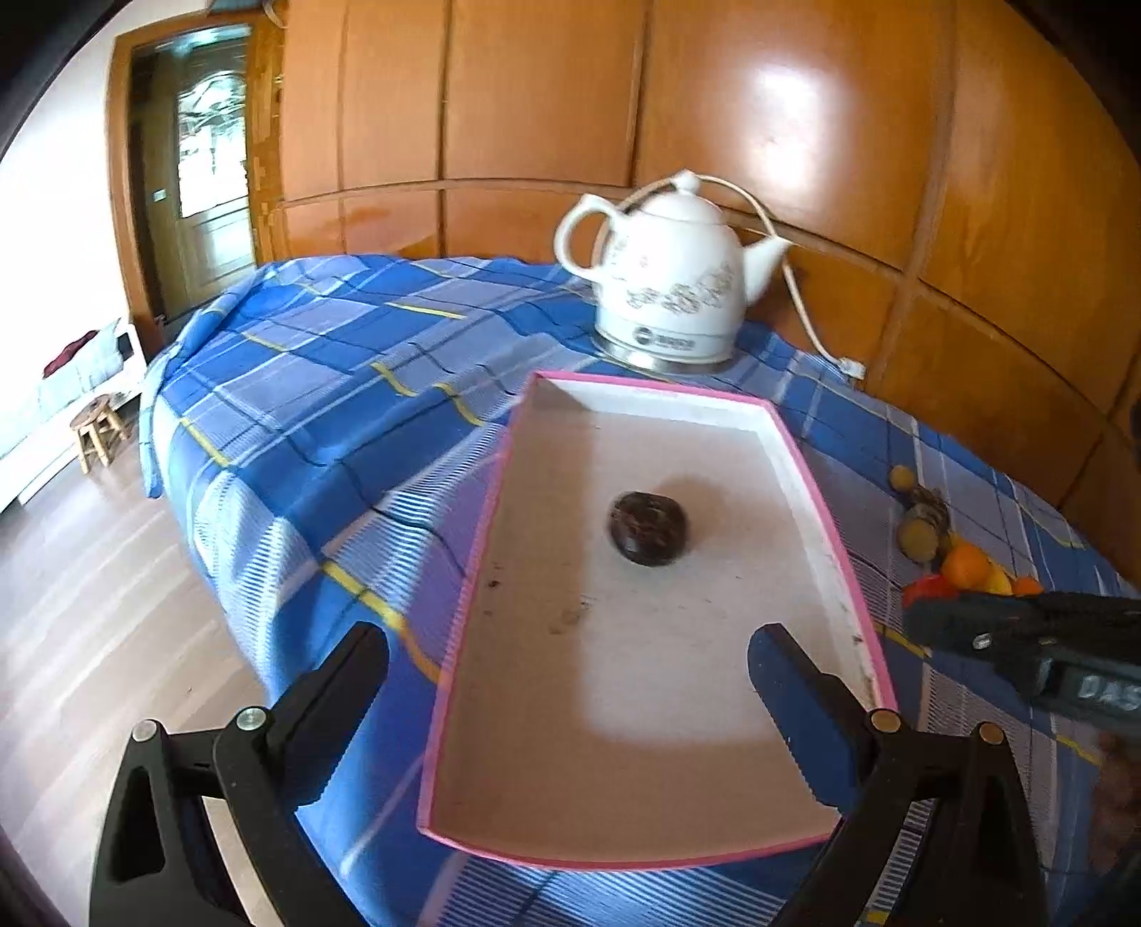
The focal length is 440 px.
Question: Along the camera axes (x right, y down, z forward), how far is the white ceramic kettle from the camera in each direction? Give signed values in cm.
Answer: (9.5, -19.3, 34.4)

